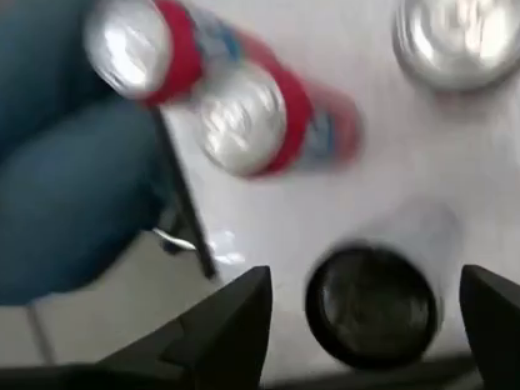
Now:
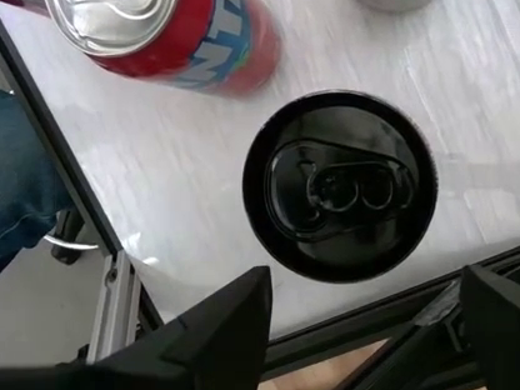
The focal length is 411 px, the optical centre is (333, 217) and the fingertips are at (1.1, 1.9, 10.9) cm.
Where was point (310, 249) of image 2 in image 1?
[346, 340]
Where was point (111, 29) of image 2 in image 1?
[236, 155]
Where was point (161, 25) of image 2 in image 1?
[269, 157]
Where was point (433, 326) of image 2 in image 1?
out of view
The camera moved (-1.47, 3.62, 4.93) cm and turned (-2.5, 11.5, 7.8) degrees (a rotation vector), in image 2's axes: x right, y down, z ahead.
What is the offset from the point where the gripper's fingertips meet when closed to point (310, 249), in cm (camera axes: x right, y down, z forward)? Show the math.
Same point in image 1: (346, 340)
Lens distortion: small
Corrected for the turn = (346, 340) rotated by (2.5, -11.5, -7.8) degrees = (279, 325)
Shift in y = 325 - 249 = 76 px
Pixels from centre = 325 - 217 = 108 px
Depth = (focal length × move down - pixels from centre × move ahead) / shift = (411 × 3.62 - 108 × 4.93) / 76 = (1487.82 - 532.44) / 76 = 955.38 / 76 = 12.6 cm
Right of the camera = (x - centre x) × depth / focal length = (310 - 333) × 12.6 / 411 = -0.7 cm
Down from the camera = (y - centre y) × depth / focal length = (249 - 217) × 12.6 / 411 = 1.0 cm
From the fingertips = (right, down, depth) - fingertips = (-0.7, 1.0, 12.6) - (1.1, 1.9, 10.9) = (-1.8, -0.9, 1.7) cm
Is that point where the fingertips would close? no
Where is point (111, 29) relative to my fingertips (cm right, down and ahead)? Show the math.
Same point in image 1: (236, 155)
Lens distortion: small
Corrected for the turn = (236, 155) rotated by (2.5, -11.5, -7.8) degrees = (133, 152)
Shift in y = 152 - 29 = 123 px
Pixels from centre = 152 - 217 = -65 px
Depth = (focal length × move down - pixels from centre × move ahead) / shift = (411 × 3.62 - (-65) × 4.93) / 123 = (1487.82 - (-320.45)) / 123 = 1808.27 / 123 = 14.7 cm
Right of the camera = (x - centre x) × depth / focal length = (111 - 333) × 14.7 / 411 = -7.9 cm
Down from the camera = (y - centre y) × depth / focal length = (29 - 217) × 14.7 / 411 = -6.7 cm
From the fingertips = (right, down, depth) - fingertips = (-7.9, -6.7, 14.7) - (1.1, 1.9, 10.9) = (-9.0, -8.6, 3.8) cm
Is that point where the fingertips would close? no
